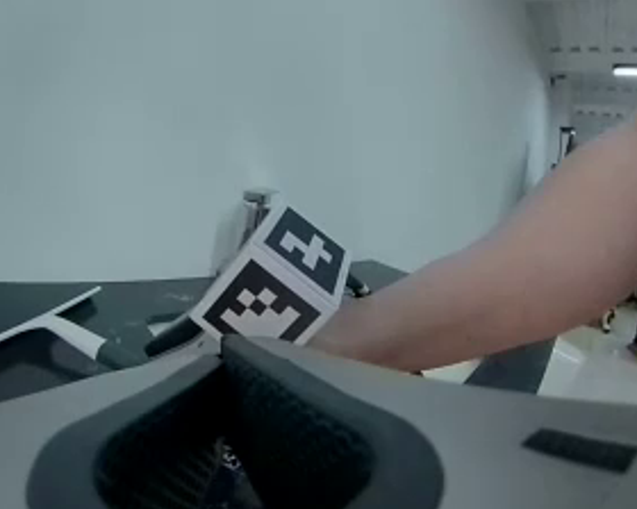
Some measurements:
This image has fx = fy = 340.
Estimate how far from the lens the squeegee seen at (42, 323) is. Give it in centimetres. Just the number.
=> 27.1
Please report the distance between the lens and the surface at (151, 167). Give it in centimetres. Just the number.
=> 45.7
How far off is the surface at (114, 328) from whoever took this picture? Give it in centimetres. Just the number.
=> 36.1
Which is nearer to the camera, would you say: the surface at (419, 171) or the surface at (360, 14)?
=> surface at (360, 14)
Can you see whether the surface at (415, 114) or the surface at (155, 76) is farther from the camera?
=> surface at (415, 114)
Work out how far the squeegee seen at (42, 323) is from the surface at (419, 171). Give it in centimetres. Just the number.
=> 112.6
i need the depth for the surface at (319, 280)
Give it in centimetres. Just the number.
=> 21.9
